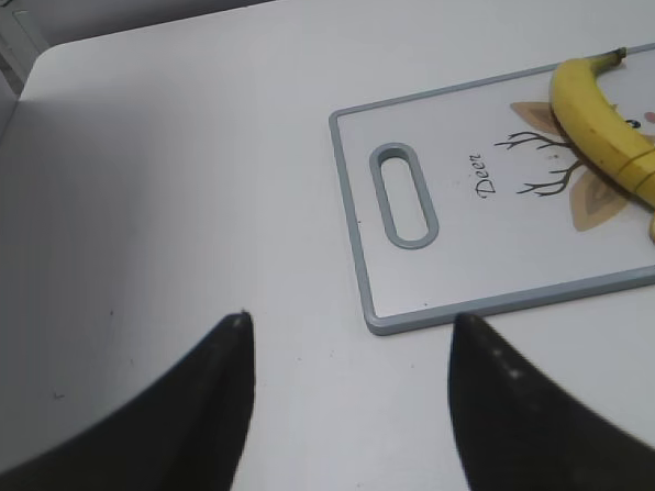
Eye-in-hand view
the banana @ x=606, y=130 distance from fingertips = 34 cm
distance from fingertips to the cutting board @ x=425, y=282 = 25 cm
